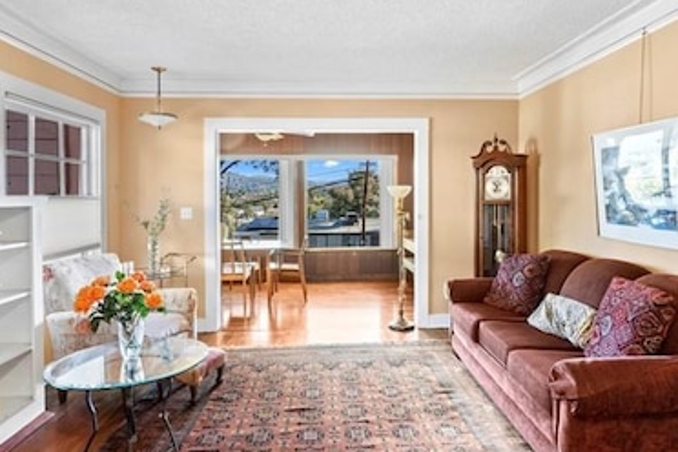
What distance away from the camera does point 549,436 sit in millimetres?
2472

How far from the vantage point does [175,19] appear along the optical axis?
339cm

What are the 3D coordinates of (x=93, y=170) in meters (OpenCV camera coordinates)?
(-2.30, -0.53, 4.82)

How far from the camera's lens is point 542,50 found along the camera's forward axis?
13.5ft

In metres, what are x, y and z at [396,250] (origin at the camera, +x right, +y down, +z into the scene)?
(0.99, 0.41, 8.76)

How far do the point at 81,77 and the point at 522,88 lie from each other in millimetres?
4211

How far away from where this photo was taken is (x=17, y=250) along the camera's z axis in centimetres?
319

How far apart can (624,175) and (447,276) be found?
2.40 metres

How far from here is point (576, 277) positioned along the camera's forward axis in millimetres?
3552

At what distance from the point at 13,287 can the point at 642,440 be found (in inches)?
138

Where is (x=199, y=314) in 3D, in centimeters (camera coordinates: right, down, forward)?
(-144, 90, 534)

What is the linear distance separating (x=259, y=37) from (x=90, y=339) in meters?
2.44

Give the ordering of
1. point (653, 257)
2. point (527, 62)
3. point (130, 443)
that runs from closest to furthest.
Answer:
1. point (130, 443)
2. point (653, 257)
3. point (527, 62)

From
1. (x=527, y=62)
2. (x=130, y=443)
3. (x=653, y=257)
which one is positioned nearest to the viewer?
(x=130, y=443)

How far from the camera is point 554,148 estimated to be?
453cm

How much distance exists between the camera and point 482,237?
4.96m

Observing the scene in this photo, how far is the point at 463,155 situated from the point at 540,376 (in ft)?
10.4

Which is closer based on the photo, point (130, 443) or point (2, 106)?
point (130, 443)

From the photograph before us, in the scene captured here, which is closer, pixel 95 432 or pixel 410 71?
pixel 95 432

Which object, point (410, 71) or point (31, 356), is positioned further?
point (410, 71)

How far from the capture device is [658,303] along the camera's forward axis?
2491 mm

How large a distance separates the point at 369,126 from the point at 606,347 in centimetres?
335

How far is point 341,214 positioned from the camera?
9186mm
